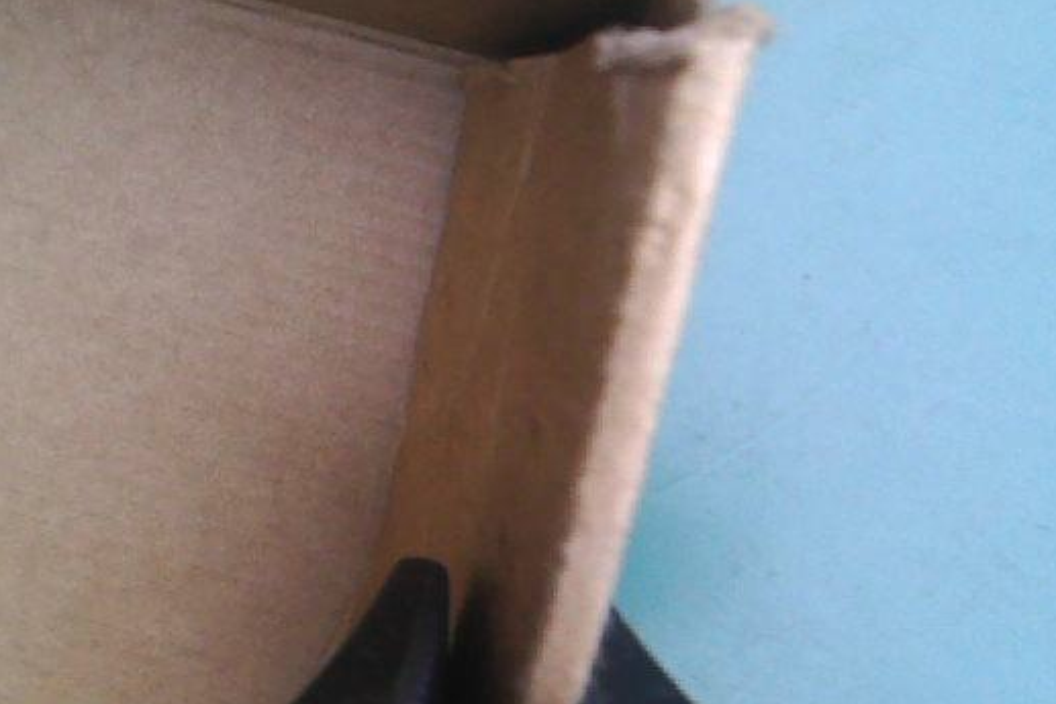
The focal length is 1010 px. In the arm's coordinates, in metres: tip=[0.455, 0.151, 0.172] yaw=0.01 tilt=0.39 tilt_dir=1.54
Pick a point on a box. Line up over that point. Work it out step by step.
Box: at (262, 254)
Spot straight below the gripper: (491, 633)
Offset right in the picture ≈ -0.037 m
Offset up in the picture ≈ 0.051 m
Picture right, in the arm's axes = (cos(yaw), sin(yaw)) = (cos(0.01), sin(0.01)) = (1.000, 0.010)
Picture up, in the arm's axes = (-sin(yaw), cos(yaw)) = (-0.010, 1.000)
Move = offset right × picture right + offset up × picture up = -0.037 × (1.000, 0.010) + 0.051 × (-0.010, 1.000) = (-0.038, 0.051) m
New position = tip + move = (0.455, 0.151) + (-0.038, 0.051) = (0.417, 0.202) m
Distance to move = √((-0.038)² + 0.051²) = 0.064 m
Lined up before moving (within 0.02 m)? 0.064 ≥ 0.02, so no
